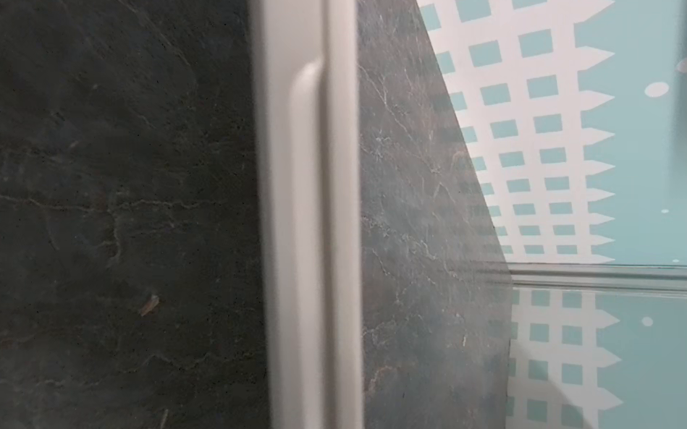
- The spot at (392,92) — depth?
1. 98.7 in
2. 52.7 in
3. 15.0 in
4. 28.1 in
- 3
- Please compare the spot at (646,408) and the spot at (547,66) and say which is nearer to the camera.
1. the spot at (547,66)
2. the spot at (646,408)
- 1
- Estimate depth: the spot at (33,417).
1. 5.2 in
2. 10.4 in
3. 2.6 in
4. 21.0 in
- 1
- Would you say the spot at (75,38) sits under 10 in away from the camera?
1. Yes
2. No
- 1
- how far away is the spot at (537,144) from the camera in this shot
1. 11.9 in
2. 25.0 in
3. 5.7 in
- 2
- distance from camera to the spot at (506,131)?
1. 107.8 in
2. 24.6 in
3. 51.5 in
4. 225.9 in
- 2
